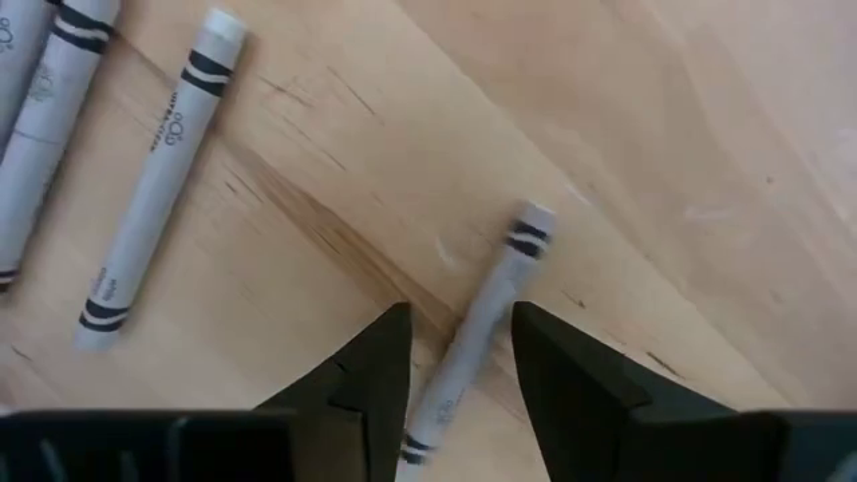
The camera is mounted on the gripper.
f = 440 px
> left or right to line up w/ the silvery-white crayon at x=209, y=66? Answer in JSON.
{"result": "left"}
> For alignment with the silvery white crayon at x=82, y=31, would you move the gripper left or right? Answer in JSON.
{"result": "left"}
